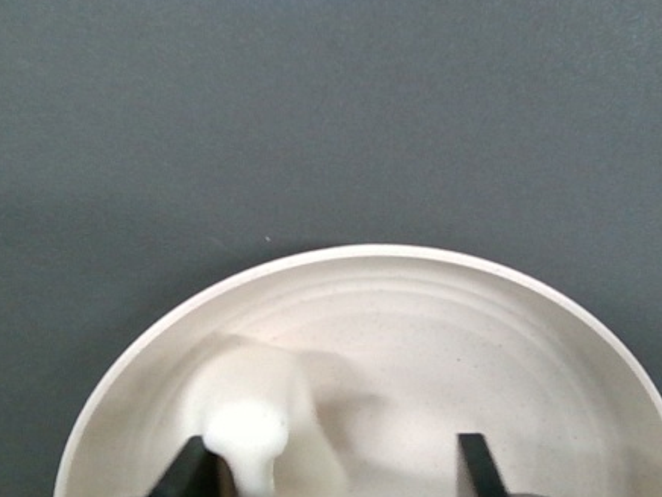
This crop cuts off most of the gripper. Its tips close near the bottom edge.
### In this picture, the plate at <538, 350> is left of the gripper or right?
right

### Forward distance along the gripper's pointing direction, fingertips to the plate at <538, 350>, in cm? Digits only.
2.1

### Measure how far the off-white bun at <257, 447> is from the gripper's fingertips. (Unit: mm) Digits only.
33

